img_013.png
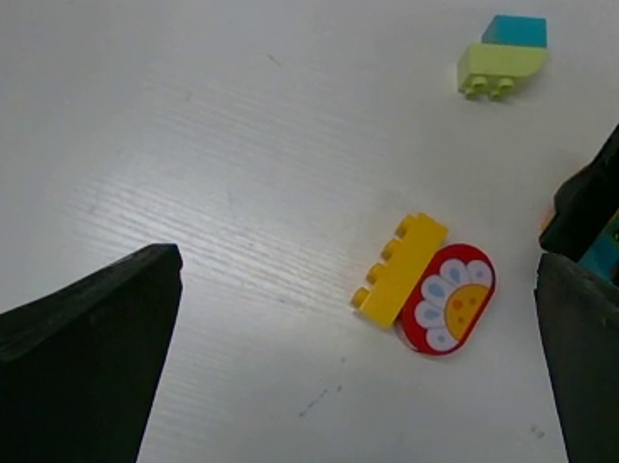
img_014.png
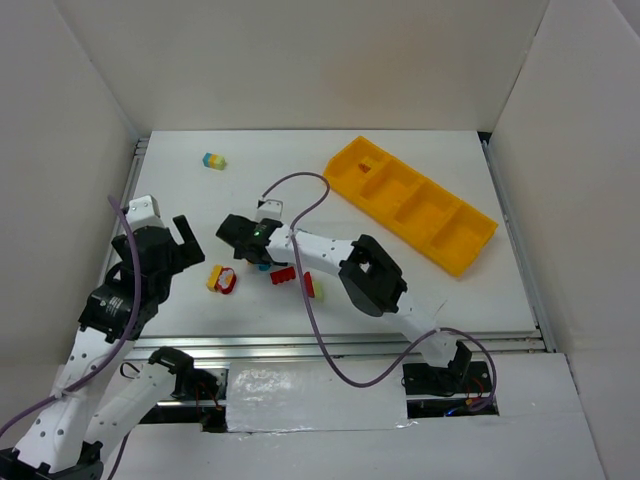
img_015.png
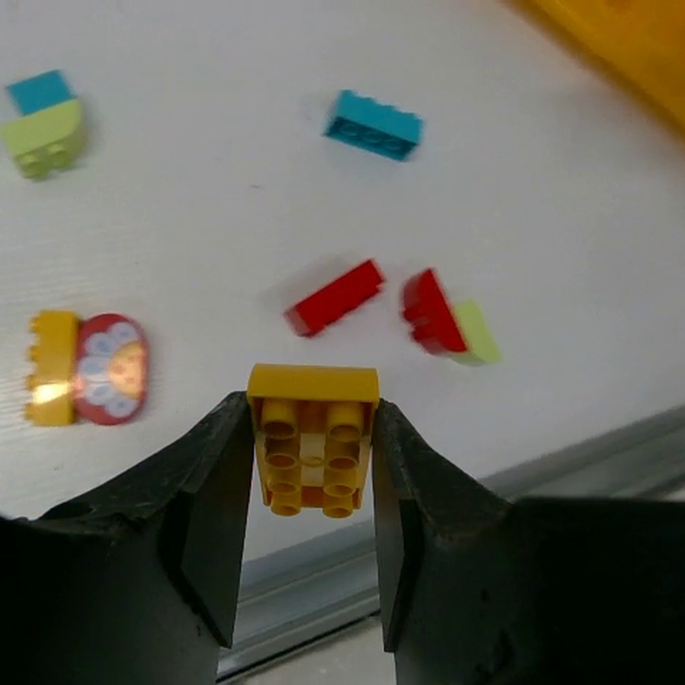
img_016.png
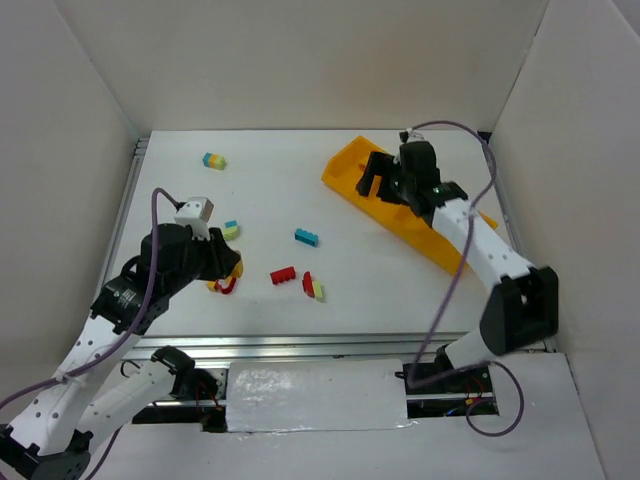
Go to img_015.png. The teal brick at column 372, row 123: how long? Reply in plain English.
Physically, the teal brick at column 372, row 123 is about 0.064 metres in length.

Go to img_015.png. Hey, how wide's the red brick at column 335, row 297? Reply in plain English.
The red brick at column 335, row 297 is roughly 0.022 metres across.

